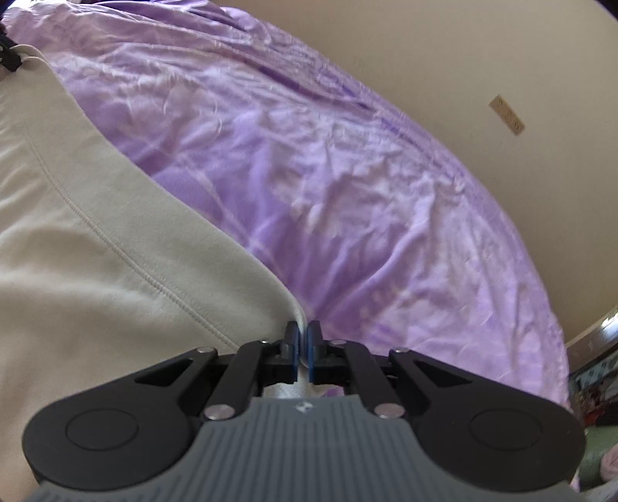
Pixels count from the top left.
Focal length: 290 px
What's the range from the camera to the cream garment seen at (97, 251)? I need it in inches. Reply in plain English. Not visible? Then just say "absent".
Relative to the camera, the cream garment seen at (97, 251) sits at a depth of 4.8 inches.
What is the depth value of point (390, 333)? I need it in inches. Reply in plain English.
Along the camera's viewing axis, point (390, 333) is 9.2 inches out.
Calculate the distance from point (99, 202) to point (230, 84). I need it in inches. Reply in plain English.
The 3D distance between point (99, 202) and point (230, 84) comes to 10.8 inches.
